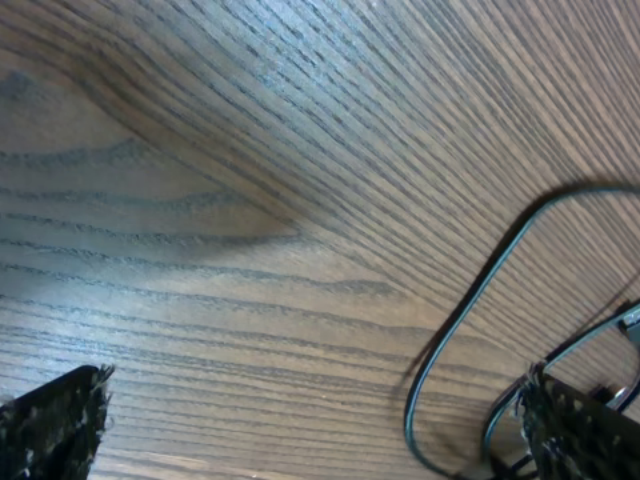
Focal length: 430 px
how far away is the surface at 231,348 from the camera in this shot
17.6 cm

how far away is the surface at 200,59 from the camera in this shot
12.3 cm

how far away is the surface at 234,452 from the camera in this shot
20.7 cm

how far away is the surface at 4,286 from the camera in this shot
13.3 cm

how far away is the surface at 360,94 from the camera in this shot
14.5 cm

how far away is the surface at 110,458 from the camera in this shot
18.1 cm

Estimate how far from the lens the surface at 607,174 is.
20.7 cm

